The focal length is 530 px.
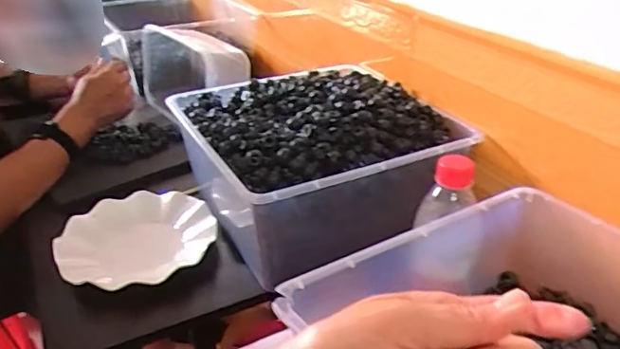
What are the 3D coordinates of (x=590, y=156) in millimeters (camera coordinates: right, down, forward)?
(277, -17, 524)

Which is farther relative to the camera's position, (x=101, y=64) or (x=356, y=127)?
(x=101, y=64)

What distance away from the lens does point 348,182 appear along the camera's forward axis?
0.525 meters

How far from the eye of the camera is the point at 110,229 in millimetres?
660

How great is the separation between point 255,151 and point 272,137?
1.15 inches

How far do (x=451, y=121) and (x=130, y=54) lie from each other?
26.85 inches

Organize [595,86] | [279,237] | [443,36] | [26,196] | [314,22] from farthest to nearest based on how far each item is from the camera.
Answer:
[314,22] > [26,196] > [443,36] > [279,237] > [595,86]

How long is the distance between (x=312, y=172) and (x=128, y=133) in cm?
42.6

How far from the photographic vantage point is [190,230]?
66.5 cm

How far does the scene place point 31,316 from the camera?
86.0 centimetres

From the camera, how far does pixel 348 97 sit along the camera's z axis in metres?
0.631

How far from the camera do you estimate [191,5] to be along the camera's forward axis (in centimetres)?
117.6

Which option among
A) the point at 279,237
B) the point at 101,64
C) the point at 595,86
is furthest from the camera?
the point at 101,64

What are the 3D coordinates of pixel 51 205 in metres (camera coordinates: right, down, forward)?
(-0.343, 0.041, 0.704)

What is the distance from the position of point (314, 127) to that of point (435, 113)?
0.164m

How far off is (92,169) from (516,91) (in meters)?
0.582

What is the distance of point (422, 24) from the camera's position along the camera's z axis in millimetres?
640

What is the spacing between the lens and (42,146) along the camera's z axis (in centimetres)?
73.1

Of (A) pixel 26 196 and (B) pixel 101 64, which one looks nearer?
(A) pixel 26 196

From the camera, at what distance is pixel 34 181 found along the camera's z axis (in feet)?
2.376

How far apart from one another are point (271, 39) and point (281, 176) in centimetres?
68.1

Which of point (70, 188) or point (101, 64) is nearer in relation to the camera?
point (70, 188)

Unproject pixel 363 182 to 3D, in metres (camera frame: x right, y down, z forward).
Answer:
(0.054, 0.008, 0.539)
